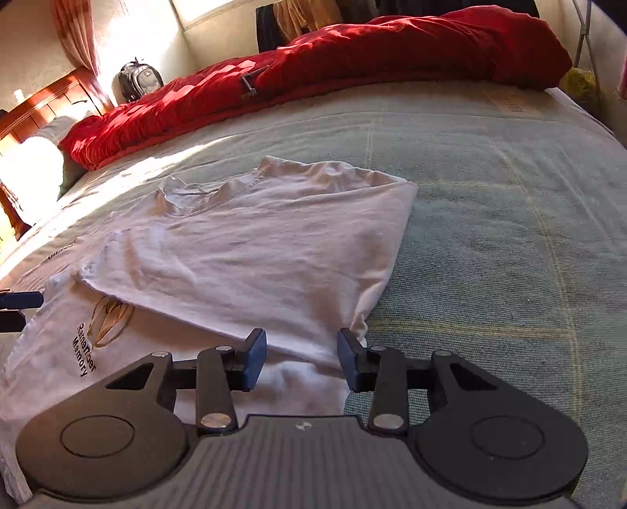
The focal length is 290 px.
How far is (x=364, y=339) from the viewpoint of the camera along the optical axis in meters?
0.155

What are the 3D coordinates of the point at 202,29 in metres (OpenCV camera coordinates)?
(-0.871, -2.052, 1.752)

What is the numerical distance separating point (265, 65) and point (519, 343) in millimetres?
803

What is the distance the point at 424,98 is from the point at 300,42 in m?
0.488

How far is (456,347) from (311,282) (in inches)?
3.80

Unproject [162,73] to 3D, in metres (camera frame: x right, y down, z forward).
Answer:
(-1.100, -1.530, 1.701)

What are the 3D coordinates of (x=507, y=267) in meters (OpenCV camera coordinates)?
(0.138, -0.001, 0.163)

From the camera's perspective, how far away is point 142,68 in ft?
4.506

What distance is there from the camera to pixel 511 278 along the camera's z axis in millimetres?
156

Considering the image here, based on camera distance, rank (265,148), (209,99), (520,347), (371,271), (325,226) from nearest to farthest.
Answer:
(520,347)
(371,271)
(325,226)
(265,148)
(209,99)

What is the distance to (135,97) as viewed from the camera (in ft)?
4.568

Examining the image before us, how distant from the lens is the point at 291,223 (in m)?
0.238

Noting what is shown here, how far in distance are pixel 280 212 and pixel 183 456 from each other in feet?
0.749

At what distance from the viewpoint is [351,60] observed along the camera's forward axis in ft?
1.593

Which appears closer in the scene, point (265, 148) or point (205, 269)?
point (205, 269)

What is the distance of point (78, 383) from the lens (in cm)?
19.5

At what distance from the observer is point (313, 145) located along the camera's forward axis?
351 mm

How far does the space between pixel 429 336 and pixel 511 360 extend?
0.053 meters

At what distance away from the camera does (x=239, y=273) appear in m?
0.216

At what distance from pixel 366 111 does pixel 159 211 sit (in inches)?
13.38

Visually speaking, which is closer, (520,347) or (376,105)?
(520,347)

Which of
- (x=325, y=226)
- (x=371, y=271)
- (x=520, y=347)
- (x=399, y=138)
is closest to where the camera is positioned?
(x=520, y=347)

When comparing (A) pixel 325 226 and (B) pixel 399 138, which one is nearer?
(A) pixel 325 226
